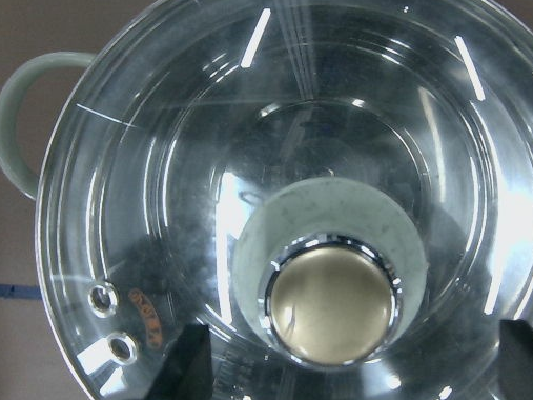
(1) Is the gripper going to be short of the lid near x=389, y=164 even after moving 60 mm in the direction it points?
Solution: yes
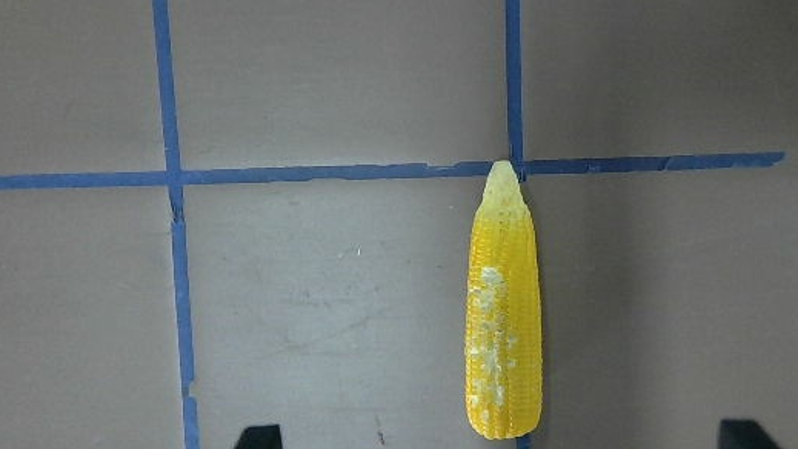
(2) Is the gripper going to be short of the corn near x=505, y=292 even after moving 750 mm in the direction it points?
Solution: no
